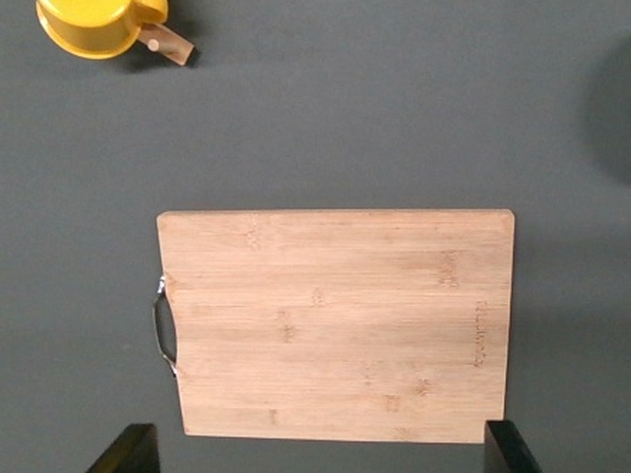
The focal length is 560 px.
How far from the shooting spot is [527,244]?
1.650ft

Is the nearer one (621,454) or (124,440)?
(124,440)

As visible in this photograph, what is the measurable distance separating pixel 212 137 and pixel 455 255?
248mm

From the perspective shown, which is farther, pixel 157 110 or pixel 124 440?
pixel 157 110

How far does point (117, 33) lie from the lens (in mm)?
440

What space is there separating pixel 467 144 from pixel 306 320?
0.223 metres

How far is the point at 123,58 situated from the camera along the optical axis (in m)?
0.517

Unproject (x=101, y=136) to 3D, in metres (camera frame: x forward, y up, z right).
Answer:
(0.539, 0.093, -0.199)

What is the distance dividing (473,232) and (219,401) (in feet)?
1.012

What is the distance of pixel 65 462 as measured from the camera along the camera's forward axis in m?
0.642

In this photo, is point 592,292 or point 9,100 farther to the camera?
point 9,100

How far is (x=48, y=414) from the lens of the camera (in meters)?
0.628

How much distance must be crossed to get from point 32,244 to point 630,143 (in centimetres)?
57.5

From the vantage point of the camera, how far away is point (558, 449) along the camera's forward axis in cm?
55.0

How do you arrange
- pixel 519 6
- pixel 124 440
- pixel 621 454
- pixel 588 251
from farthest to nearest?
pixel 621 454 > pixel 588 251 > pixel 519 6 > pixel 124 440

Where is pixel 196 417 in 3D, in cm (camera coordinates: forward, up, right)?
(59.1, -18.9, -12.3)

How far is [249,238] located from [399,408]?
0.737ft

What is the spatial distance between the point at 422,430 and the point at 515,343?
0.419ft

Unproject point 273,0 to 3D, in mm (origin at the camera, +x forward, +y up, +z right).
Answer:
(485, 202, -36)

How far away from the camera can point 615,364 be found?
1.701ft

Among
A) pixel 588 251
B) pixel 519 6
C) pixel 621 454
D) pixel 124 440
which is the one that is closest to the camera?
pixel 124 440

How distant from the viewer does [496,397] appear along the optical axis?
20.96 inches

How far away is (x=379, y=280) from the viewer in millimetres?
519
